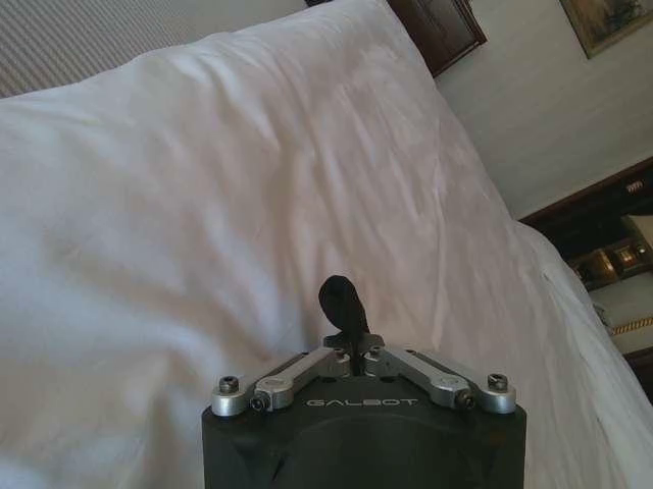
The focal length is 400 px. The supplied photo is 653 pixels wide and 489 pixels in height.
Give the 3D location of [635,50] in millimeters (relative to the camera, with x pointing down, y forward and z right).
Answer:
(-1372, 2735, 2093)

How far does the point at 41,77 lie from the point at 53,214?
1.047 ft

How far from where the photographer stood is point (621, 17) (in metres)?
2.651

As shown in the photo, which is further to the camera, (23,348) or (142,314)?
(142,314)

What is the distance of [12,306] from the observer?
12.8cm

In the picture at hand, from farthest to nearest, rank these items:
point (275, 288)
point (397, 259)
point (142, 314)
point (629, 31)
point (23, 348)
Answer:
point (629, 31), point (397, 259), point (275, 288), point (142, 314), point (23, 348)

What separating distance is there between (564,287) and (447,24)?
1.912 metres

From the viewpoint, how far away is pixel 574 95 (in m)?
2.951

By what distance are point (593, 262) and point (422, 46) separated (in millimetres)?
1683

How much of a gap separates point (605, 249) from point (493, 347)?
2.334 meters

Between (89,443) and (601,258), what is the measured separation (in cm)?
270.9

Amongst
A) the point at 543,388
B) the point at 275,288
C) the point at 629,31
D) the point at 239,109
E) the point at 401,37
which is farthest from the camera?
the point at 629,31

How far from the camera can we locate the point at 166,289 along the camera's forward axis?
6.68 inches

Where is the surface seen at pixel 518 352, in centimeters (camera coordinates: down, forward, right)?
(15.1, 59.0, 28.0)

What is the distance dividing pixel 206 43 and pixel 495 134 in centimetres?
327.7

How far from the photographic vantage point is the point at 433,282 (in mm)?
405

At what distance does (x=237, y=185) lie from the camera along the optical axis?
228mm

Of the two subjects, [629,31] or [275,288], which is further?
[629,31]

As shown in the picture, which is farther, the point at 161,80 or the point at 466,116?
the point at 466,116

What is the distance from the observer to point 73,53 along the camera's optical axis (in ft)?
1.372

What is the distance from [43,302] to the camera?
5.29 inches

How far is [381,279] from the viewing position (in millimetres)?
334

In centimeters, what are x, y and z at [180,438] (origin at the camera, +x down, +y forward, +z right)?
(7.1, 15.2, -5.6)
